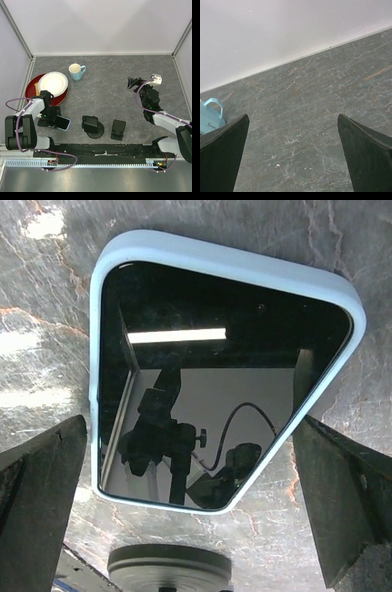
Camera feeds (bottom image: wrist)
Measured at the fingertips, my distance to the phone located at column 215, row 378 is 4 cm.
